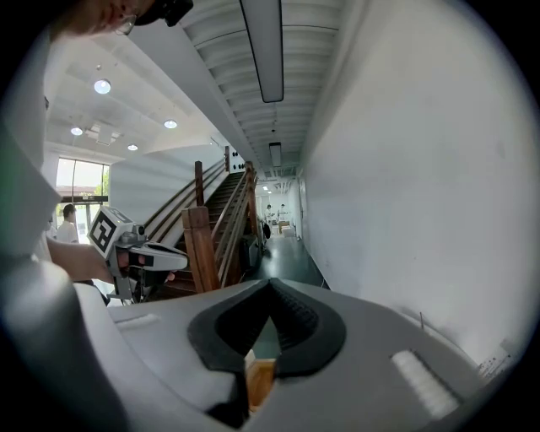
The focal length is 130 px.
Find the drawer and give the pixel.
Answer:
[260,380]

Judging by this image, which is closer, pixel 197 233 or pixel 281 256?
pixel 197 233

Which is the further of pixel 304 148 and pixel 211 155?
pixel 211 155

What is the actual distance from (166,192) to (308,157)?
2916mm

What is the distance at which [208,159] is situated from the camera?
3832mm

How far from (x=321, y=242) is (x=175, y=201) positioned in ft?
9.702

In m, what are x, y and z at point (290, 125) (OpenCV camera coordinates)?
(0.378, -1.585, 1.919)

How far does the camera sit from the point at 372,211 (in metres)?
0.709

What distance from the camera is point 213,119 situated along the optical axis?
4.421 feet

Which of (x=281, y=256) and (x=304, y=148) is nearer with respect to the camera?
(x=304, y=148)

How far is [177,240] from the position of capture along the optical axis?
225.1cm

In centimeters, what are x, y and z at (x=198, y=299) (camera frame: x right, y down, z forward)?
(-4.2, 5.0, 6.3)

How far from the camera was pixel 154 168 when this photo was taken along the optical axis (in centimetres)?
182.0

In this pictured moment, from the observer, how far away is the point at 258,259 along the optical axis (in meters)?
2.758

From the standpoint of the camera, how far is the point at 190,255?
906 mm

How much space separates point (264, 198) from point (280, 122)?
3.237m

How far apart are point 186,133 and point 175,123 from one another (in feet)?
2.908

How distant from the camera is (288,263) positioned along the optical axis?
272.6 centimetres
